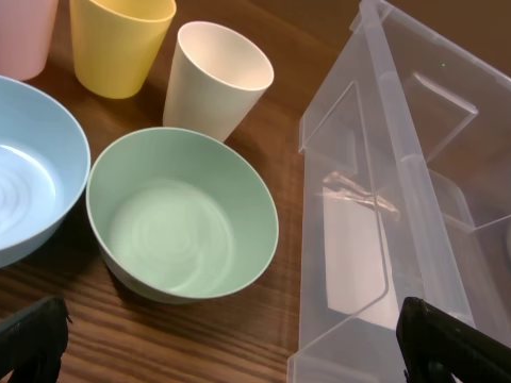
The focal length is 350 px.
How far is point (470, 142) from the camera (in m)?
0.405
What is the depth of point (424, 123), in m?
0.397
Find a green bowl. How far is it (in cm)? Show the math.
Location: (183, 212)
Edge pixels: (154, 128), (210, 297)
Size in pixels = √((210 - 154)² + (297 - 128)²) = 178 px
True size ≈ 11.6 cm
Depth = focal length × true size / size in pixels = 350 × 11.6 / 178 = 22.8 cm
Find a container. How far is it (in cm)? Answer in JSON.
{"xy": [437, 145], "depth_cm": 41.6}
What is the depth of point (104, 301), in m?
0.199
